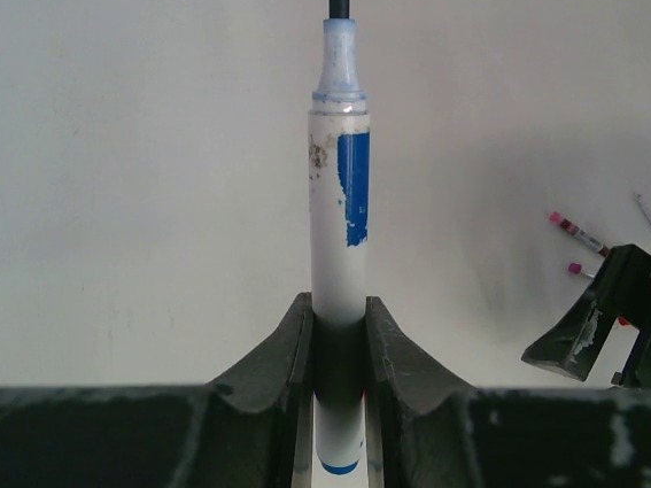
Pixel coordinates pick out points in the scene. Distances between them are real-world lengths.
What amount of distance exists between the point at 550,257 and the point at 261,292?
28.5 cm

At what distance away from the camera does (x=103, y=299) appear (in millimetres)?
377

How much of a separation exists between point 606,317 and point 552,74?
0.324 m

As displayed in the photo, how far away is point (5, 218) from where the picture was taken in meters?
0.386

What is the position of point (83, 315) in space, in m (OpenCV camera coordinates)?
(-0.198, 0.058, 0.371)

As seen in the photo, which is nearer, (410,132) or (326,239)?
(326,239)

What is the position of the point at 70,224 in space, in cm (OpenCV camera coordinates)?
(-21.9, -1.7, 39.1)

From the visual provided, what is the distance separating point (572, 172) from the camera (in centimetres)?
46.7

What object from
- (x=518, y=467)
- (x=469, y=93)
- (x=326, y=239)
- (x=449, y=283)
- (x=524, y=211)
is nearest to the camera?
(x=518, y=467)

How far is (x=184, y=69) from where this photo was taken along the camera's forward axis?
0.446 metres

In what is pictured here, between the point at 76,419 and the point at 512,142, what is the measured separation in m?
0.501

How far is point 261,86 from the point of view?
1.479 ft

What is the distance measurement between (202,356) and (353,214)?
0.302m

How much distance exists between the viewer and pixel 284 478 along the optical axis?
0.197 feet

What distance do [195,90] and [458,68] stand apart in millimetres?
280

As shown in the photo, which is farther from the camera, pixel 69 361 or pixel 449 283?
pixel 449 283

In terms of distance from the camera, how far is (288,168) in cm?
43.0

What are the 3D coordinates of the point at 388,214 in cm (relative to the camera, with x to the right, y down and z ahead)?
(6.1, -2.9, 42.8)

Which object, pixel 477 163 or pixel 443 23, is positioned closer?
pixel 477 163

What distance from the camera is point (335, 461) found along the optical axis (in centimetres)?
13.7

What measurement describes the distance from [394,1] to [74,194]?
0.391m

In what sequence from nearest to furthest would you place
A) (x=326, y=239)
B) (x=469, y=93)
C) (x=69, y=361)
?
(x=326, y=239)
(x=69, y=361)
(x=469, y=93)

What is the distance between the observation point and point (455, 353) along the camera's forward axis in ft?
1.305
